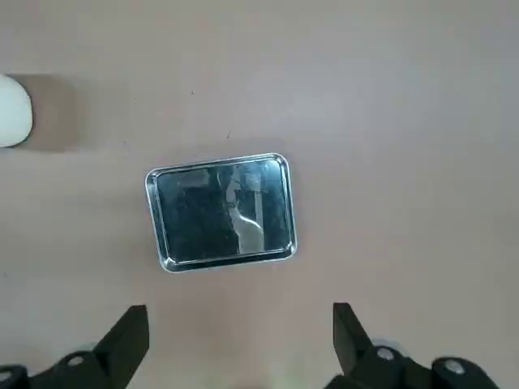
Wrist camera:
### how far till the fingertips are even with the tray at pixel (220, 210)
[cm] Round it. Return JSON.
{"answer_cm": 44}

### The tray, left or right of the fingertips, and how much (cm)? Round it. Return JSON. Use signs: + is right.
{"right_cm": -7}

